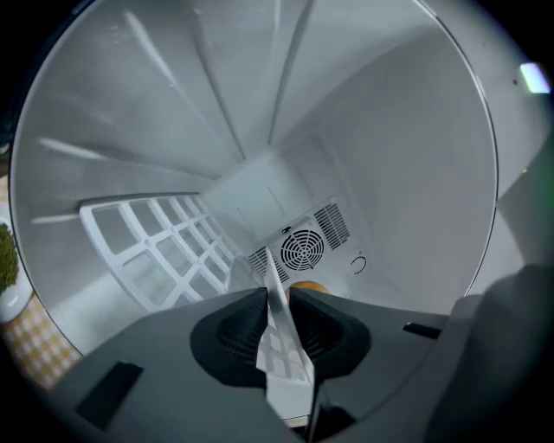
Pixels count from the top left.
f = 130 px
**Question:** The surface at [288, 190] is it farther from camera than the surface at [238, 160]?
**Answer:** yes

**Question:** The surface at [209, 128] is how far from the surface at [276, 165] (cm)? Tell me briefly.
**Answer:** The Euclidean distance from the surface at [276, 165] to the surface at [209, 128] measures 14.3 centimeters.

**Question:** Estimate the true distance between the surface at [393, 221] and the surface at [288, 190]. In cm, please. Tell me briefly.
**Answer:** Going straight from the surface at [393, 221] to the surface at [288, 190] covers 16.9 centimeters.

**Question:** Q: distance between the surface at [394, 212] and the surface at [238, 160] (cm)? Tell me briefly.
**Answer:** Going straight from the surface at [394, 212] to the surface at [238, 160] covers 22.2 centimeters.

